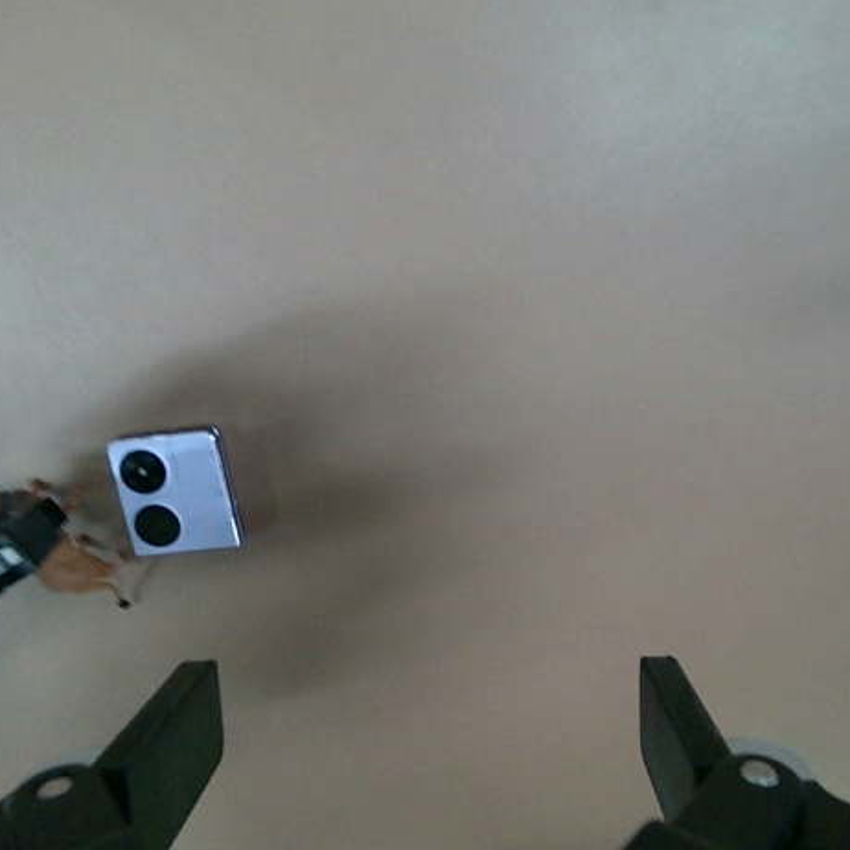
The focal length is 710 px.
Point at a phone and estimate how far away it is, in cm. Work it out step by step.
Position in the image: (172, 477)
Endpoints: (161, 431), (188, 551)
Apparent size = √((188 - 161)² + (551 - 431)²) = 123 px
Physical size ≈ 8.4 cm
Depth = focal length × physical size / apparent size = 710 × 8.4 / 123 = 48.5 cm
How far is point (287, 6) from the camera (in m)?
0.402
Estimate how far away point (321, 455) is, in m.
0.478
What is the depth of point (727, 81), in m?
0.409
